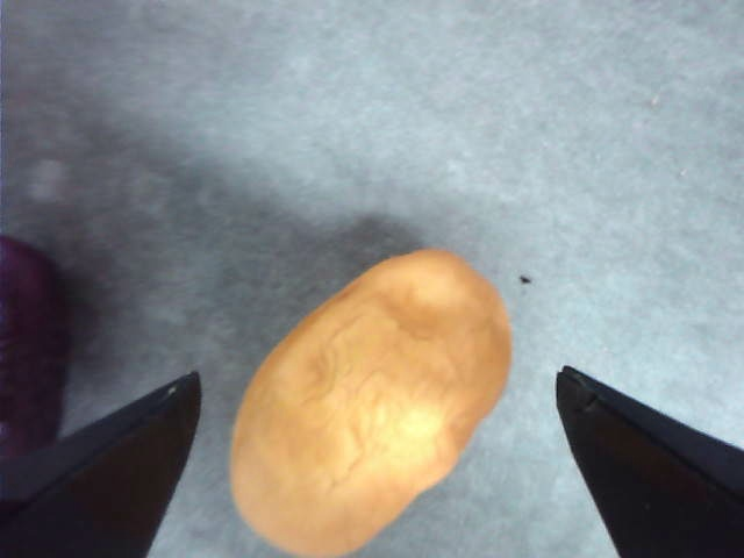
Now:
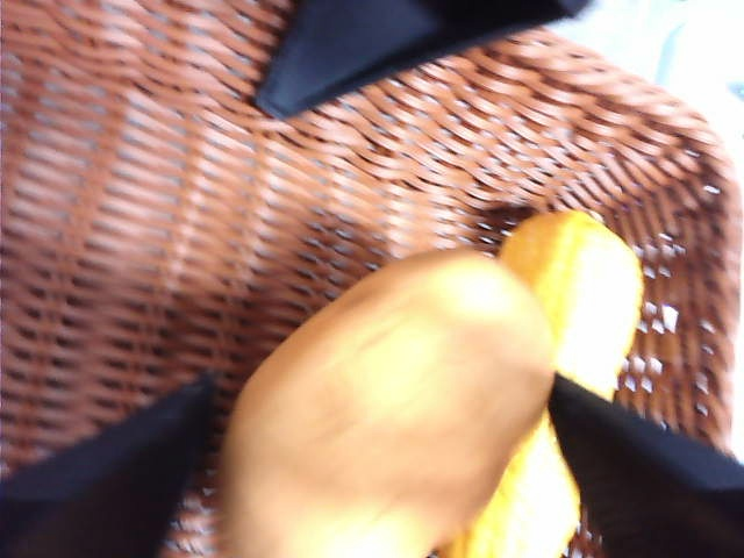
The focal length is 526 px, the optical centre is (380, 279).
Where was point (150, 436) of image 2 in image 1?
on the gripper
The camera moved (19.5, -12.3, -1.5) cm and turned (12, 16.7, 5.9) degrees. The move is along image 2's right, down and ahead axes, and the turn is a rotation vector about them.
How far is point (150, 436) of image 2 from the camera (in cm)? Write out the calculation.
Same point in image 1: it moves with the camera, so can't triangulate
Depth by eye: about 9.7 cm
